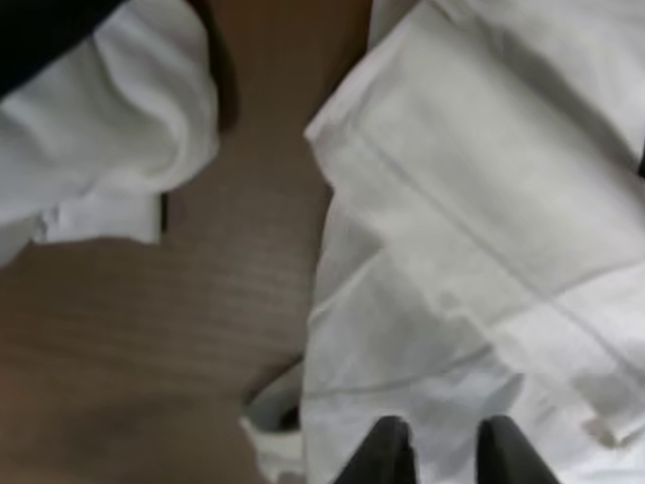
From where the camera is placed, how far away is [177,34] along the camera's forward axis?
20.1 centimetres

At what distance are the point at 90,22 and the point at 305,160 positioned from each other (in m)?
0.084

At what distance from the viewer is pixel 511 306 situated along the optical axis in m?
0.233

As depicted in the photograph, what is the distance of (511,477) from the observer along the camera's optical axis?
7.0 centimetres

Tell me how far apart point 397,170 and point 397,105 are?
2.3 centimetres

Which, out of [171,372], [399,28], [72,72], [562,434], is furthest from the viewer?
[171,372]

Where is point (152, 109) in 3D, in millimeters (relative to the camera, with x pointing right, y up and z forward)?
(-49, 39, 199)

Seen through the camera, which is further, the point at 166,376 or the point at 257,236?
the point at 166,376

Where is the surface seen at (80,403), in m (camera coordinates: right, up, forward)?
(-0.092, -0.063, 0.269)

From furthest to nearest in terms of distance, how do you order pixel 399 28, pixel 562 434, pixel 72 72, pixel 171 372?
pixel 171 372 > pixel 562 434 > pixel 399 28 > pixel 72 72

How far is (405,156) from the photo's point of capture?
0.739ft

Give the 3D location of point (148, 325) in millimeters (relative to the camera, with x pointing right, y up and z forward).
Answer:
(-64, -31, 256)

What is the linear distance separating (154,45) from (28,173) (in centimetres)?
5.0

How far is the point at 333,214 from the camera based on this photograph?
0.234 meters

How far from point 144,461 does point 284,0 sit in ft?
0.621

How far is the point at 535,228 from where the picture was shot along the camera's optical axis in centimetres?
22.5

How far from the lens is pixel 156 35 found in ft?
0.648

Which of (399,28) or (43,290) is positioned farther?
(43,290)

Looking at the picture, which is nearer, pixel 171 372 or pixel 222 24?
pixel 222 24

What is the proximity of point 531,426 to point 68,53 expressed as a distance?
20.3cm

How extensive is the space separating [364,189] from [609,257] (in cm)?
9.5

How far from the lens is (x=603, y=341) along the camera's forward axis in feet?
0.761

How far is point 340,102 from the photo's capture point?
221mm
